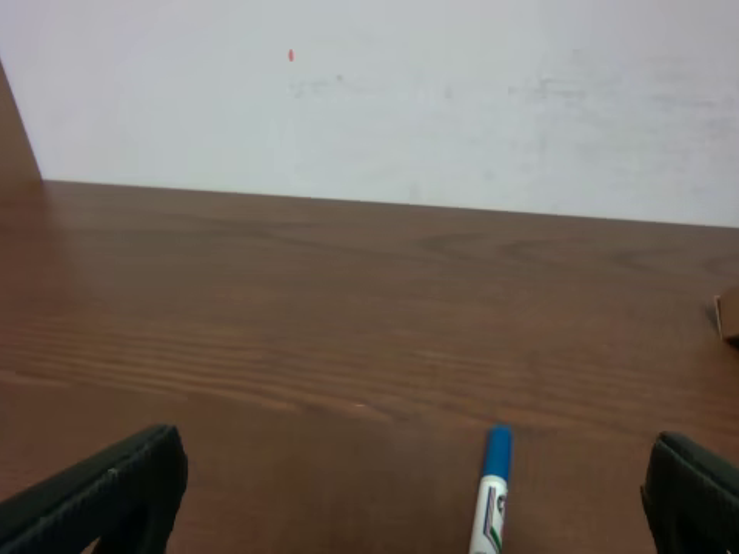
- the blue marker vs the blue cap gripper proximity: The blue marker
